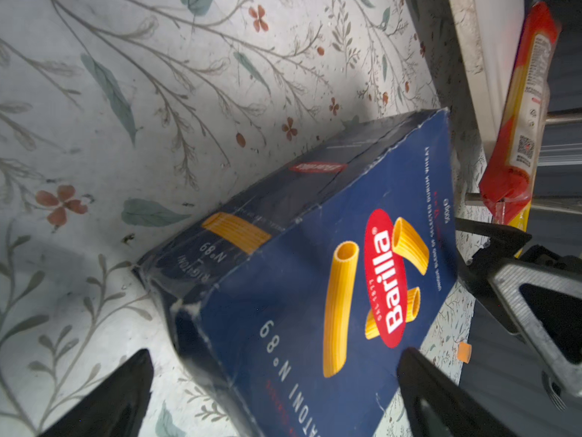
<question>Say the depth of the spot at pixel column 492, row 384.</question>
<answer>0.661 m</answer>
<question>Say the depth of the spot at pixel column 75, row 237.</question>
<answer>0.099 m</answer>
<question>Say the depth of the spot at pixel column 96, row 383.</question>
<answer>0.109 m</answer>
<question>Say the depth of the spot at pixel column 8, row 70.</question>
<answer>0.082 m</answer>
<question>Say the depth of the spot at pixel column 5, row 188.</question>
<answer>0.084 m</answer>
<question>Say the depth of the spot at pixel column 447, row 152.</question>
<answer>0.185 m</answer>
<question>need distance the spot at pixel column 96, row 383 to the spot at pixel column 94, row 189</question>
<answer>0.082 m</answer>
<question>How far is the spot at pixel column 94, row 189 from me, looking through this camera?</question>
<answer>0.102 m</answer>
